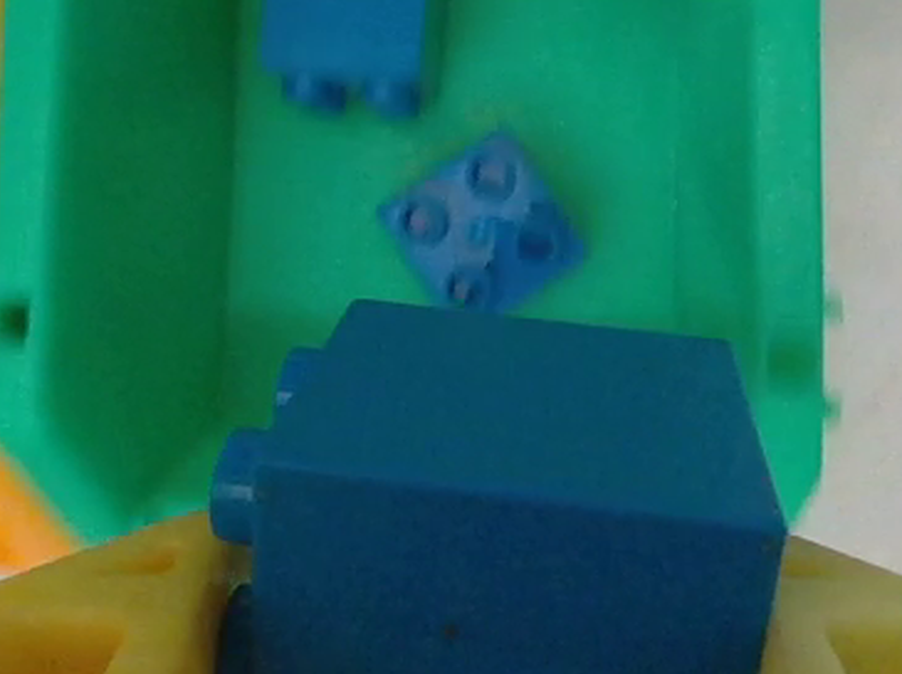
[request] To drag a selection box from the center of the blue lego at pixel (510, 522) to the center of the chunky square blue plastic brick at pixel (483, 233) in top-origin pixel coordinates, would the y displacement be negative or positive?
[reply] Negative.
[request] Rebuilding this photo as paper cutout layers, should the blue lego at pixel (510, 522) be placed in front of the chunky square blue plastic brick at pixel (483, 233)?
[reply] Yes.
